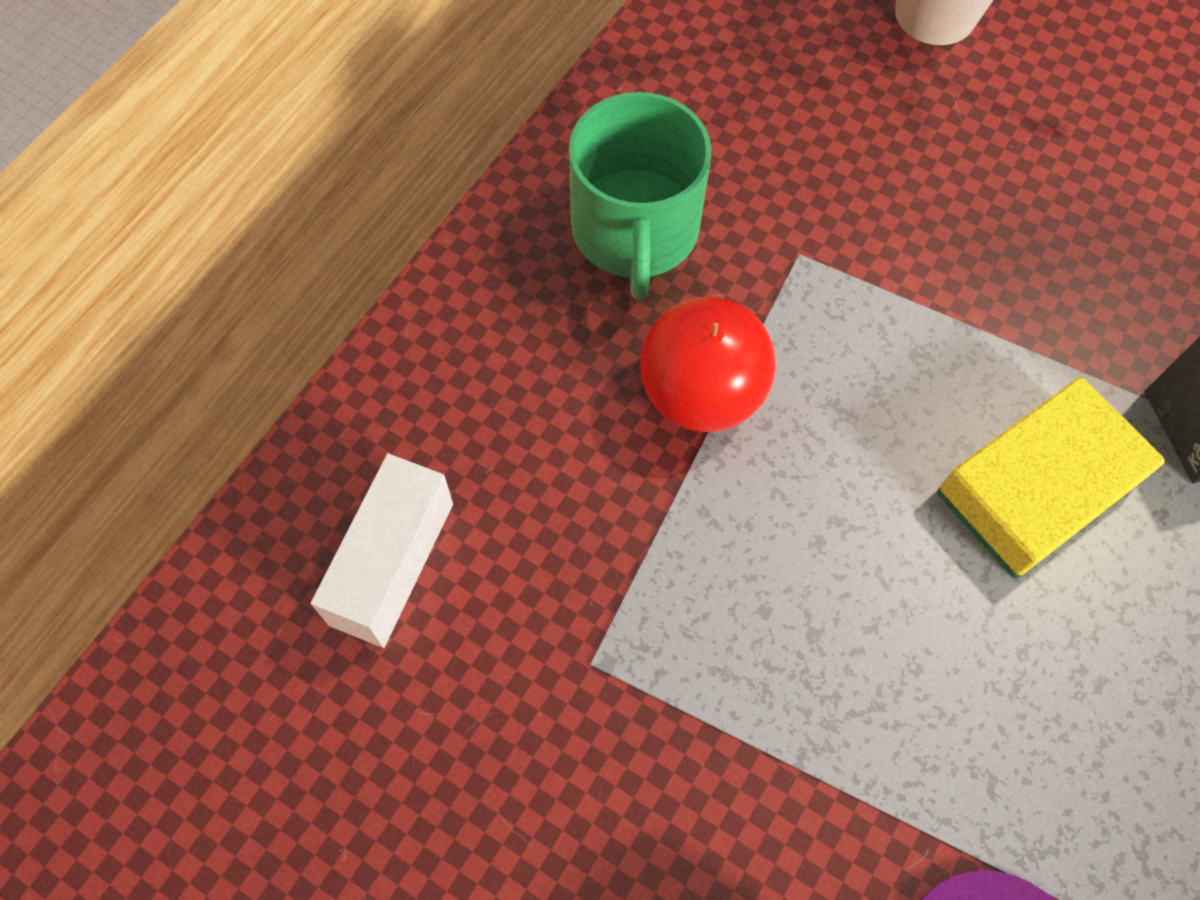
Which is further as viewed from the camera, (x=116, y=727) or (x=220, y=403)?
(x=220, y=403)

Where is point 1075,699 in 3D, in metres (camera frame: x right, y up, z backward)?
(0.259, -0.136, -0.616)

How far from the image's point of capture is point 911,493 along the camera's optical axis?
66.3 cm

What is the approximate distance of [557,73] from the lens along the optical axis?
1.142 metres

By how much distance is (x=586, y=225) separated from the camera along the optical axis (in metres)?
0.693

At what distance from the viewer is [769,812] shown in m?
0.592

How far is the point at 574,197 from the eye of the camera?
2.256 feet

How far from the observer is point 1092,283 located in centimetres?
72.3

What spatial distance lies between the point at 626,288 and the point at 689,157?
91 mm

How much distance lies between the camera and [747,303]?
2.345 ft

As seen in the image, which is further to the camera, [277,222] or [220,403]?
[220,403]

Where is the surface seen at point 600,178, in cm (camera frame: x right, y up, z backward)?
(0.0, 17.9, -74.6)

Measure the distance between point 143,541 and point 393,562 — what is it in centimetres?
40.6

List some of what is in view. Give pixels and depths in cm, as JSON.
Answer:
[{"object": "sponge", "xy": [1048, 476], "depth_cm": 63.0}]

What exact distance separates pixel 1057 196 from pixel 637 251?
0.303 meters

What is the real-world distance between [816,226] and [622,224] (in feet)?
0.478

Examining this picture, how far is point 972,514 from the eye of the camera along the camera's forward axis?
640mm
